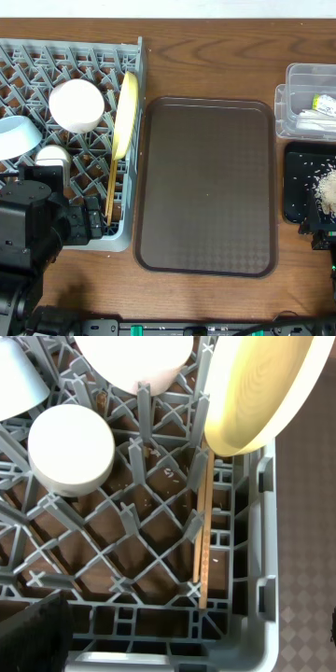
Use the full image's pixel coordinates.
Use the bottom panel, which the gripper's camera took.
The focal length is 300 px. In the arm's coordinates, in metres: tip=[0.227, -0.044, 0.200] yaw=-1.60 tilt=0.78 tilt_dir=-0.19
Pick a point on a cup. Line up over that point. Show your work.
Cup: pixel (70, 447)
Spot straight below the gripper: (167, 605)
Gap right in the picture ≈ -0.077 m
Gap up in the picture ≈ 0.107 m
Picture right, in the arm's axes = (cos(yaw), sin(yaw)) = (cos(-1.60), sin(-1.60)) = (-0.029, -1.000)
Picture up, in the arm's axes = (-sin(yaw), cos(yaw)) = (1.000, -0.029)
Move = gap right × picture right + gap up × picture up = -0.077 × (-0.029, -1.000) + 0.107 × (1.000, -0.029) = (0.109, 0.074) m
New position = tip + move = (0.227, -0.044) + (0.109, 0.074) = (0.336, 0.030) m
Length of the move = √(0.109² + 0.074²) = 0.132 m
Already lined up (within 0.02 m)? 0.132 ≥ 0.02, so no
